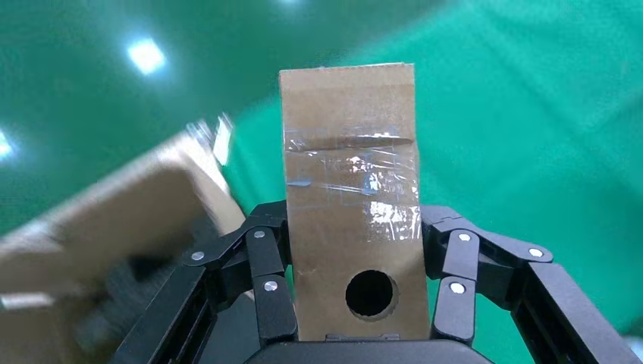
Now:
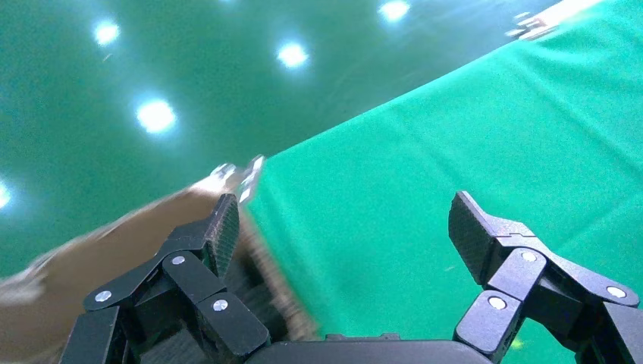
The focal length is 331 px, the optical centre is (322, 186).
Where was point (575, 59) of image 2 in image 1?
[532, 15]
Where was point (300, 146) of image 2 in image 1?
[265, 108]
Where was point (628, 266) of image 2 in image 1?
[538, 212]
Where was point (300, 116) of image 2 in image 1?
[266, 78]
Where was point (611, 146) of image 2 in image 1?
[548, 105]
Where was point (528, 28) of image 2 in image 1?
out of view
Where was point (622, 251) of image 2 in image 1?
[536, 199]
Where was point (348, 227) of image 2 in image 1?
hidden
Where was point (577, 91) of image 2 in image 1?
[528, 50]
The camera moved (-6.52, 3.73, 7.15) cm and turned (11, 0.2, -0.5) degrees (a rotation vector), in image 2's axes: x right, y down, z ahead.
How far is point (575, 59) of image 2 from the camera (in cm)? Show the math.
Same point in image 1: (532, 15)
Lens distortion: small
Without the rotation = (532, 15) rotated by (-11, -0.2, 0.5) degrees = (516, 91)
Parallax in x = 516 - 575 = -59 px
Pixels from centre = 516 - 322 = 194 px
Depth = (focal length * move right - pixels from centre * move ahead) / parallax = (331 * (-6.52) - 194 * 7.15) / (-59) = (-2158.12 - 1387.1) / (-59) = -3545.22 / (-59) = 60.1 cm
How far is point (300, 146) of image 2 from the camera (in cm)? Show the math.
Same point in image 1: (265, 108)
Lens distortion: small
Without the rotation = (265, 108) rotated by (-11, -0.2, 0.5) degrees = (266, 172)
Parallax in x = 266 - 300 = -34 px
Pixels from centre = 266 - 322 = -56 px
Depth = (focal length * move right - pixels from centre * move ahead) / parallax = (331 * (-6.52) - (-56) * 7.15) / (-34) = (-2158.12 - (-400.4)) / (-34) = -1757.72 / (-34) = 51.7 cm
